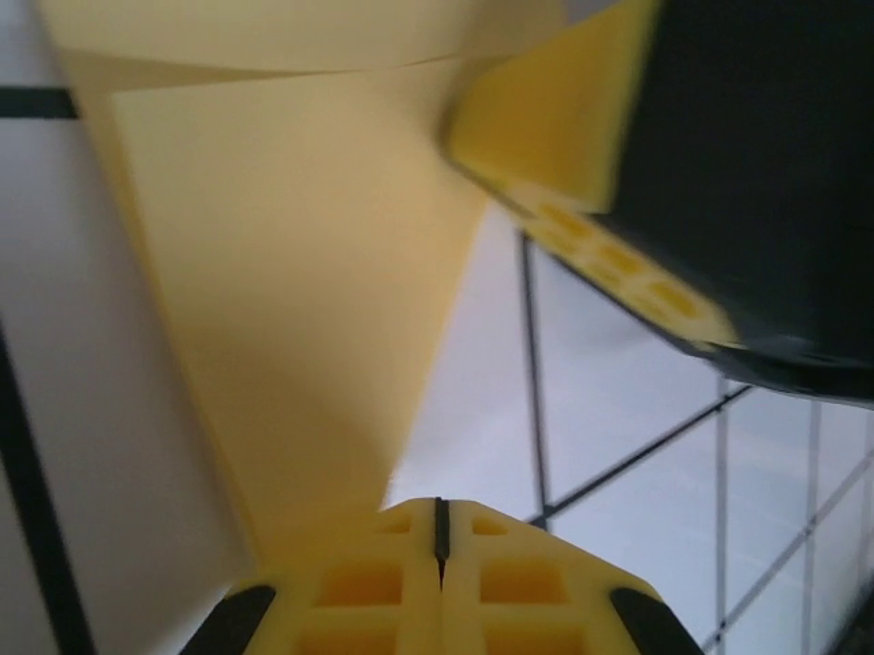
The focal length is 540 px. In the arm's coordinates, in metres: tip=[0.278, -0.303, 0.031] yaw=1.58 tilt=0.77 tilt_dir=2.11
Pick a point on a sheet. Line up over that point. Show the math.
Sheet: pixel (275, 302)
Spot straight below the gripper: (380, 493)
Offset right in the image ≈ -0.021 m
Offset up in the image ≈ 0.039 m
Image right, in the arm's axes = (cos(yaw), sin(yaw)) = (cos(1.58), sin(1.58)) = (-0.009, 1.000)
Image up, in the arm's axes = (-sin(yaw), cos(yaw)) = (-1.000, -0.009)
Move = offset right * image right + offset up * image up = -0.021 * (-0.009, 1.000) + 0.039 * (-1.000, -0.009) = (-0.039, -0.021) m
Target = tip + move = (0.278, -0.303) + (-0.039, -0.021) = (0.239, -0.324) m
Distance to move = sqrt((-0.039)^2 + (-0.021)^2) = 0.044 m
Already lined up (within 0.02 m)? 0.044 >= 0.02, so no
